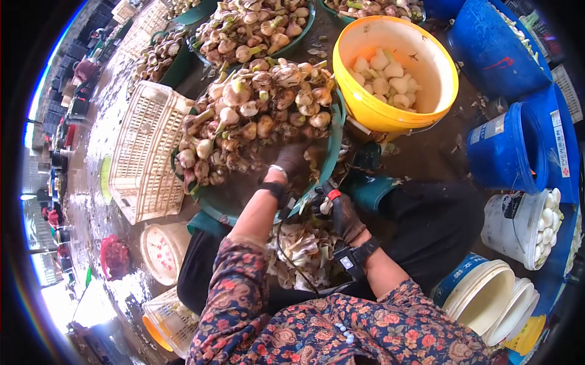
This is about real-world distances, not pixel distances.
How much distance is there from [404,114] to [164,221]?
3.681 ft

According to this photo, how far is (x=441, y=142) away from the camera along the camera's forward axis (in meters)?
0.57

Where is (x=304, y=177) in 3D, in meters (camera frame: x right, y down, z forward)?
(-0.011, -0.022, 0.542)

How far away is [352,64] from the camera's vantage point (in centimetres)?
46.3

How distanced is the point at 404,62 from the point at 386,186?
41.5 centimetres

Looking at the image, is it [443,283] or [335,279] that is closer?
[443,283]

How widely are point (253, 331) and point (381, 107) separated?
417 mm

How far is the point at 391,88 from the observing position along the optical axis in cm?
50.1

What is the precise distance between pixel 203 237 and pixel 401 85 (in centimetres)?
72.9

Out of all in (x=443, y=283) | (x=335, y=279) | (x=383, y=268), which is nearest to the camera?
(x=383, y=268)

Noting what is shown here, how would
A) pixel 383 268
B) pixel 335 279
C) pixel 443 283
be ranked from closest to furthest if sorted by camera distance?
pixel 383 268 < pixel 443 283 < pixel 335 279

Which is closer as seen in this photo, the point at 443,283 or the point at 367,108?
the point at 367,108

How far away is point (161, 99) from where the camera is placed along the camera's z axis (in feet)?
2.15

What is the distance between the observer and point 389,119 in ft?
1.10

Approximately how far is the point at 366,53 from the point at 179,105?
63.2 centimetres

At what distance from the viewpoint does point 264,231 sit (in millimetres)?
343

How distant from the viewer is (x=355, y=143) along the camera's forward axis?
2.141 ft

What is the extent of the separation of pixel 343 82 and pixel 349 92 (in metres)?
0.03

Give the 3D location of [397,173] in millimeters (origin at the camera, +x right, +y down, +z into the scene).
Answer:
(327, -42, 637)

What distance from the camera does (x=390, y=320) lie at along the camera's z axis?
0.576ft

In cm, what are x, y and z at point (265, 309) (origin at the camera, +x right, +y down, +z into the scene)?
(-7.1, 20.6, 25.3)

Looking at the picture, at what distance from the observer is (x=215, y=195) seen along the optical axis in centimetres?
57.3
